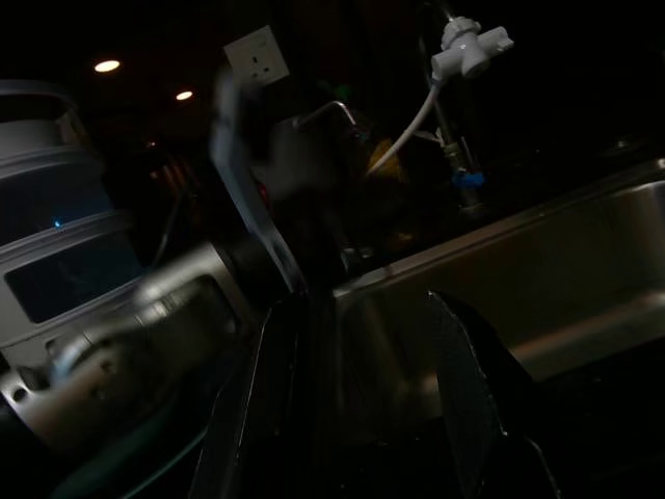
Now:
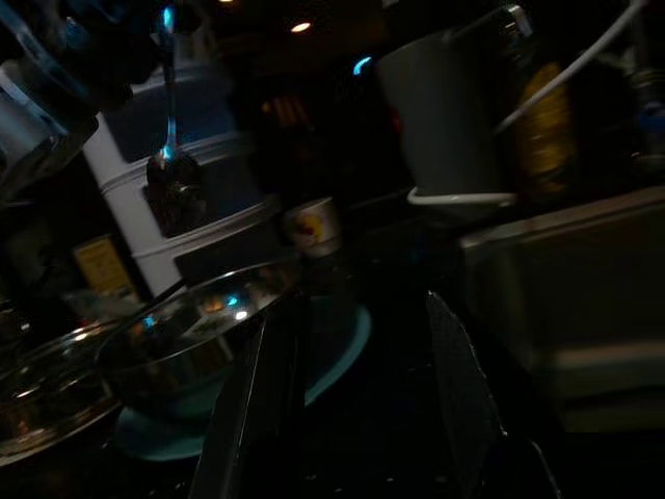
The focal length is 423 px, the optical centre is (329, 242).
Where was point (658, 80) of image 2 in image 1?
[460, 150]
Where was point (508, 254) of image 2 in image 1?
[372, 298]
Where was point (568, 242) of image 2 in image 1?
[418, 283]
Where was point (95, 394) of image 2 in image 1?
out of view
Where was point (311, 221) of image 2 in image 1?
hidden
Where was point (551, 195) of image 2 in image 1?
[401, 245]
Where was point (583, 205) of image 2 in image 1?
[425, 250]
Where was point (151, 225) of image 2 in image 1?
[18, 311]
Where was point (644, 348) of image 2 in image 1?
hidden
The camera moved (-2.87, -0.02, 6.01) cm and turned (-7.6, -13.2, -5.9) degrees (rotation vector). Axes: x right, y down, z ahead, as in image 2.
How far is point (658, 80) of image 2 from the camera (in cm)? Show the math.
Same point in image 1: (460, 150)
Lens distortion: small
Corrected for the turn = (460, 150) rotated by (7.6, 13.2, 5.9) degrees = (599, 97)
Disparity in x = 599 - 658 = -59 px
Pixels from centre = 599 - 329 = 270 px
Depth = (focal length * move right - pixels from centre * move ahead) / disparity = (423 * (-2.87) - 270 * 6.01) / (-59) = (-1214.01 - 1622.7) / (-59) = -2836.71 / (-59) = 48.1 cm
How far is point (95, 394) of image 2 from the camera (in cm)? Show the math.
Same point in image 1: out of view, so can't triangulate
Depth ~ 38.4 cm
